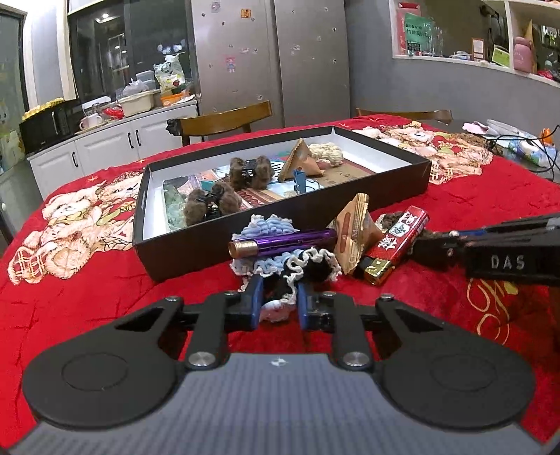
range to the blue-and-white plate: No blue-and-white plate in this image
blue scrunchie in frame: Y
depth reading for the brown triangular packet seen at (301, 159): 31.1 cm
steel fridge (x, y): (270, 60)
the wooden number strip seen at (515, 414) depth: No wooden number strip in this image
